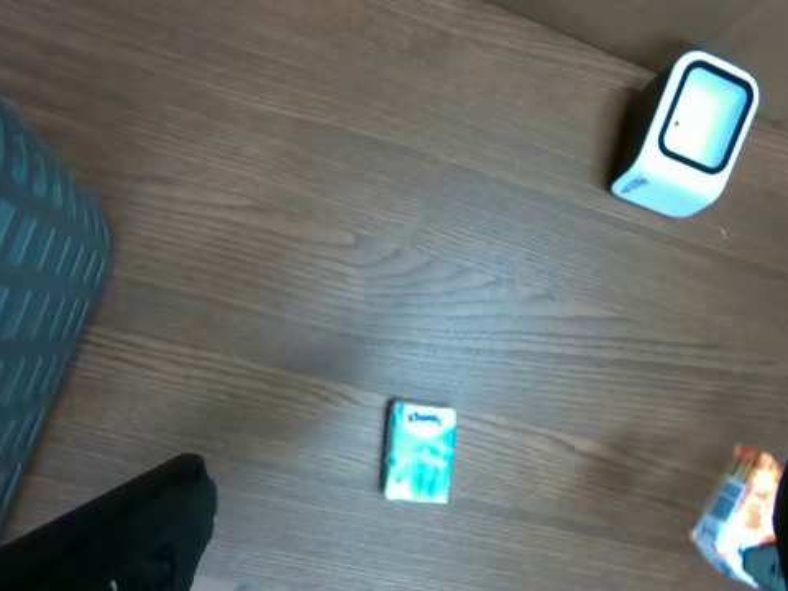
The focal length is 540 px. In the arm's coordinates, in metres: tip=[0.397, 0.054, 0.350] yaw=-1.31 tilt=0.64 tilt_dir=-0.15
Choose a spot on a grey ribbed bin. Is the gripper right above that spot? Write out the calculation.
Grey ribbed bin: at (27, 230)
Going straight down, the gripper lands at: (347, 388)
Error right in the picture ≈ -0.160 m
Error up in the picture ≈ 0.081 m
Picture right, in the arm's axes = (cos(yaw), sin(yaw)) = (cos(-1.31), sin(-1.31)) = (0.258, -0.966)
Picture up, in the arm's axes = (-sin(yaw), cos(yaw)) = (0.966, 0.258)
Move = error right × picture right + error up × picture up = -0.160 × (0.258, -0.966) + 0.081 × (0.966, 0.258) = (0.037, 0.175) m
New position = tip + move = (0.397, 0.054) + (0.037, 0.175) = (0.434, 0.229) m
Length of the move = √(0.037² + 0.175²) = 0.179 m
Lined up (within 0.02 m)? 0.179 ≥ 0.02, so no
